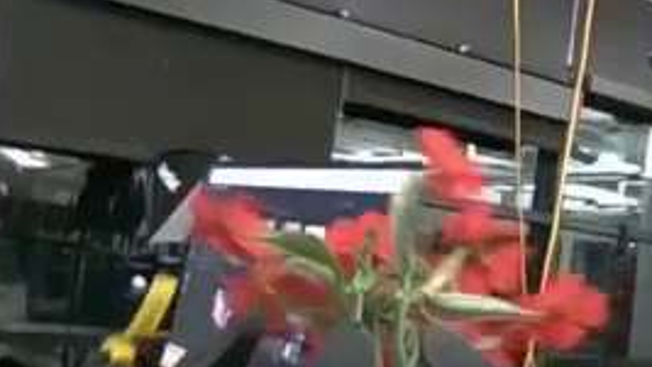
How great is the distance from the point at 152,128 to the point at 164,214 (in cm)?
57.8

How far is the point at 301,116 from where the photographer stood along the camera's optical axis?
3716mm

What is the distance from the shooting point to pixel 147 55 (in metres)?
3.378

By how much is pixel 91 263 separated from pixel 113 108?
0.647m

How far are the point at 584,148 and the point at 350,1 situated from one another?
6.007ft

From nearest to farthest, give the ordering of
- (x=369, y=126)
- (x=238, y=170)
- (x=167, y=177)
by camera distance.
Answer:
(x=238, y=170) → (x=167, y=177) → (x=369, y=126)

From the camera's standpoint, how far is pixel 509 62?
170.09 inches

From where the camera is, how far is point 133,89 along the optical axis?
10.994 ft

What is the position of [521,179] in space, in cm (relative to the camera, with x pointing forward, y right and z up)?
(439.6, 108.7, 1.7)

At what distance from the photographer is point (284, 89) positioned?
3676 millimetres

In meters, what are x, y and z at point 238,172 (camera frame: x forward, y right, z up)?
(1.229, -0.135, 0.016)

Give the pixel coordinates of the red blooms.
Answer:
(396, 275)

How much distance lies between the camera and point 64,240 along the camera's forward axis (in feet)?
10.701

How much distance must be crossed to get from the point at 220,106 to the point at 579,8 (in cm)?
226.6

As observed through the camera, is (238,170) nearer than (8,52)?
Yes

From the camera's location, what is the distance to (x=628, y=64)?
469.3cm

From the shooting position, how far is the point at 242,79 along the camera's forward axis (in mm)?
3576

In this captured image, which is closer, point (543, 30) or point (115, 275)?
point (115, 275)
